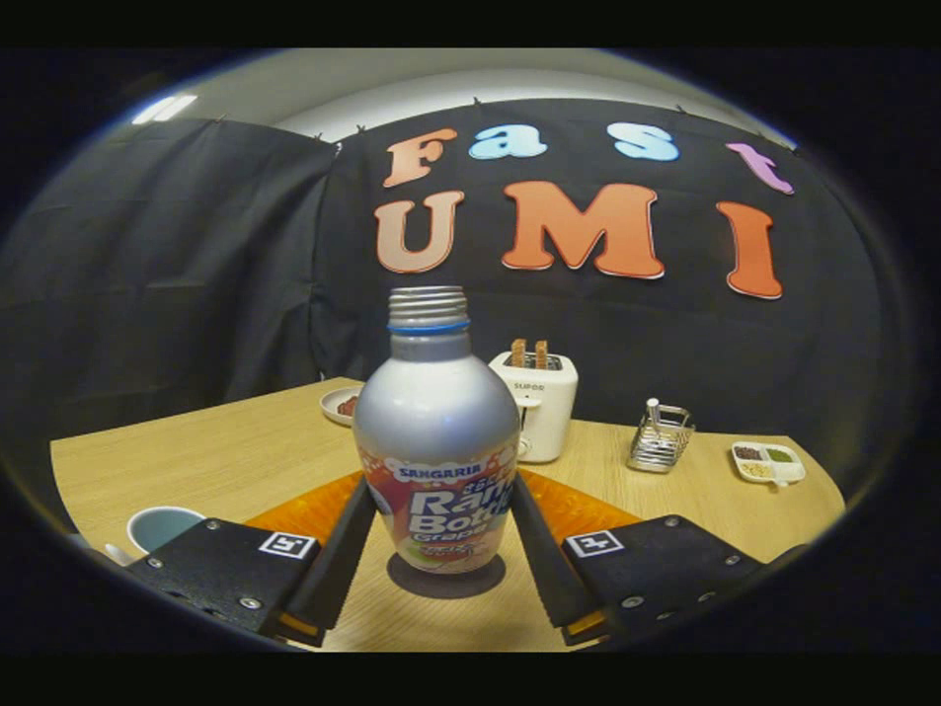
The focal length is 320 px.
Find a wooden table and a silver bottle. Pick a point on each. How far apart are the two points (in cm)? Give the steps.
Wooden table: at (218, 453), depth ≈ 41.6 cm
Silver bottle: at (434, 420), depth ≈ 10.0 cm
Gap in the image plane ≈ 37.7 cm
Depth gap = 41.6 - 10.0 = 31.6 cm
Straight-line distance = sqrt(gap in the image plane^2 + depth gap^2) = sqrt(37.7^2 + 31.6^2) = 49.2 cm
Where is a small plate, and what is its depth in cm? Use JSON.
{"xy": [339, 397], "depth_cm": 71.7}
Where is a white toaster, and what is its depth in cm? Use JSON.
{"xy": [542, 405], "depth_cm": 43.6}
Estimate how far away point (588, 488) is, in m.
0.387
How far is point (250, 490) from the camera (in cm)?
33.8
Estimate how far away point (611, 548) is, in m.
0.067
